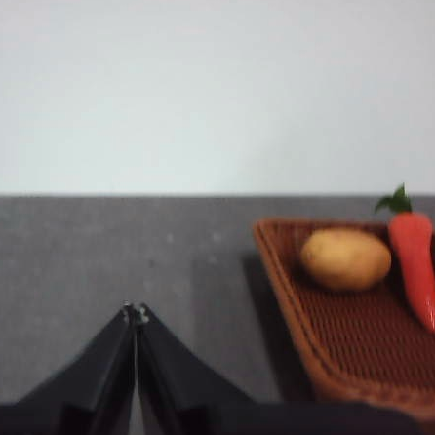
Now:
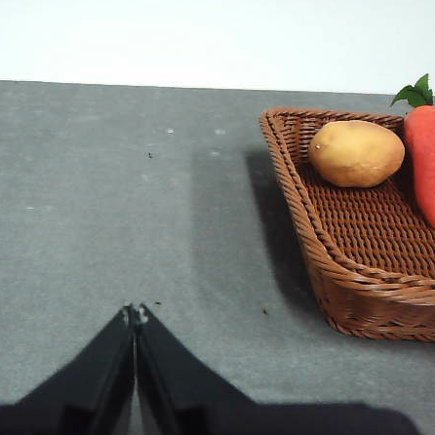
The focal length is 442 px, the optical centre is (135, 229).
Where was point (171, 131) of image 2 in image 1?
[171, 238]
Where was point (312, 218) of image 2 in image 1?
[305, 328]
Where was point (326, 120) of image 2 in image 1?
[314, 230]
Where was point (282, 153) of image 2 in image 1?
[274, 263]
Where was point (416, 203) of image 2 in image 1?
[409, 306]
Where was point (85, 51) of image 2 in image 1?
[89, 167]
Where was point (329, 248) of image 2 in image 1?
[323, 358]
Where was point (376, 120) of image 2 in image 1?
[361, 228]
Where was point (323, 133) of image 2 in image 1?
[312, 242]
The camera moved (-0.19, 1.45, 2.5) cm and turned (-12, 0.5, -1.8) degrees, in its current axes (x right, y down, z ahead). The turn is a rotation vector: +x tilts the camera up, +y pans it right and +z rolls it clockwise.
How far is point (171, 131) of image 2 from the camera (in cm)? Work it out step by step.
In image 1: (171, 238)
Lens distortion: small
Corrected for the turn = (171, 238) rotated by (12, -0.5, 1.8) degrees = (169, 146)
Shift in y = 146 - 131 = 15 px
Pixels from centre = 146 - 229 = -83 px
Depth = (focal length · move down - pixels from centre · move ahead) / shift = (442 · 1.45 - (-83) · 2.5) / 15 = (640.9 - (-207.5)) / 15 = 848.4 / 15 = 56.6 cm
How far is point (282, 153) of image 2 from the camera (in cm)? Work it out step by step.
In image 1: (274, 263)
Lens distortion: small
Corrected for the turn = (274, 263) rotated by (12, -0.5, 1.8) degrees = (271, 174)
Shift in y = 174 - 153 = 21 px
Pixels from centre = 174 - 229 = -55 px
Depth = (focal length · move down - pixels from centre · move ahead) / shift = (442 · 1.45 - (-55) · 2.5) / 21 = (640.9 - (-137.5)) / 21 = 778.4 / 21 = 37.1 cm
